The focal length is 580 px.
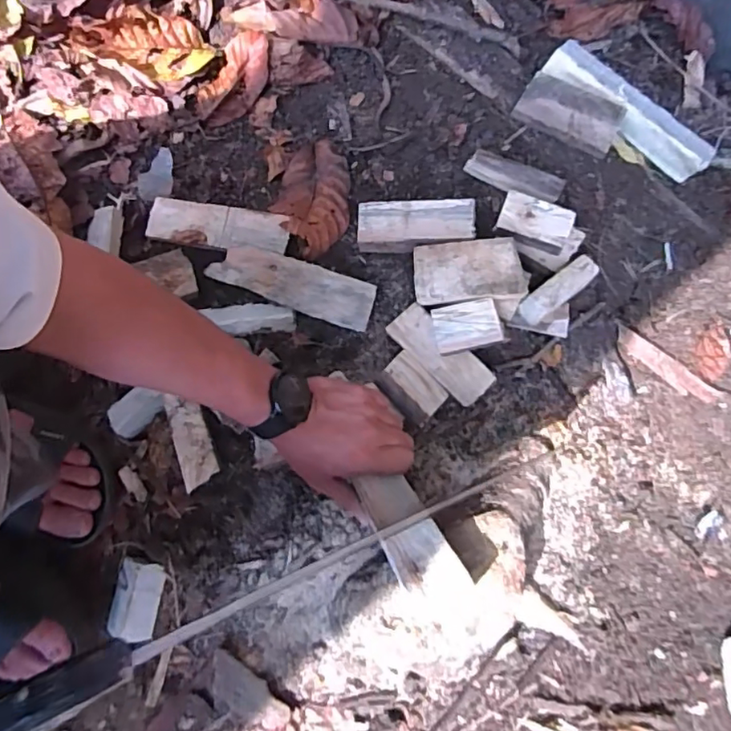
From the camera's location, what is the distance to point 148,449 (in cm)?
56.4

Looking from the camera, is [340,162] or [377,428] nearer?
[377,428]

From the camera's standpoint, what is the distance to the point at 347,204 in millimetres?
603

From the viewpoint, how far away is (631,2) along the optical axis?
0.60 metres

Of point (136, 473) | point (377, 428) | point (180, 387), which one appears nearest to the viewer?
point (180, 387)

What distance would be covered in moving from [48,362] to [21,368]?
0.03 meters

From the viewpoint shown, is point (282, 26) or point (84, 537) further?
point (282, 26)

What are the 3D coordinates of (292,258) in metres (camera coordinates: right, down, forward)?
(-0.079, -0.114, 0.576)

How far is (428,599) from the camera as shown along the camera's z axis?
0.52 metres

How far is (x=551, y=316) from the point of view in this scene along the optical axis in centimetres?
59.6

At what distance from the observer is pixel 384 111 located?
62.6cm

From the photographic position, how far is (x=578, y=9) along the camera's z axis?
60.6 centimetres

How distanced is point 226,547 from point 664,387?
0.46 m

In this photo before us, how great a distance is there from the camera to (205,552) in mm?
560

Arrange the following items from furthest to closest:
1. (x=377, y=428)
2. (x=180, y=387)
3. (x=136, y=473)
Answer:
(x=136, y=473) → (x=377, y=428) → (x=180, y=387)

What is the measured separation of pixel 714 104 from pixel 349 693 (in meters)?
0.69

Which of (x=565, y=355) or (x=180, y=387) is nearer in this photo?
(x=180, y=387)

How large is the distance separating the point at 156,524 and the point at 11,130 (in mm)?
448

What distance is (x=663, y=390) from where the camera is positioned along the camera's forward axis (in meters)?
0.61

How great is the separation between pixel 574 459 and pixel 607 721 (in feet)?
0.72

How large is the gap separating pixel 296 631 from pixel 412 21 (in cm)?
65.3

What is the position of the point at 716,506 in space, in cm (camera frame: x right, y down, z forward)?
(32.5, 12.5, 61.6)

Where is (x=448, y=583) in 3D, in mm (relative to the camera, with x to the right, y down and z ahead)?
(61, 170, 507)
